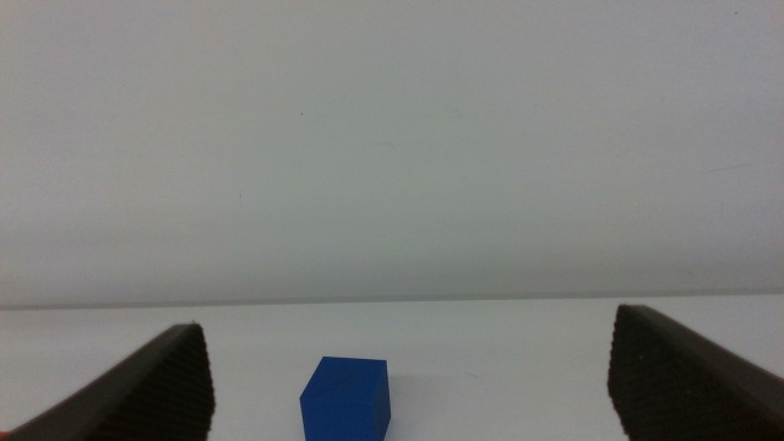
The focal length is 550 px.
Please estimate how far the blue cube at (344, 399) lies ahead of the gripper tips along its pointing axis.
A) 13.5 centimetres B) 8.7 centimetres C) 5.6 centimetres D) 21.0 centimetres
D)

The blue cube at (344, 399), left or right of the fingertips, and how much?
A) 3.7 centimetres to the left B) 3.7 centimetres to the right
A)

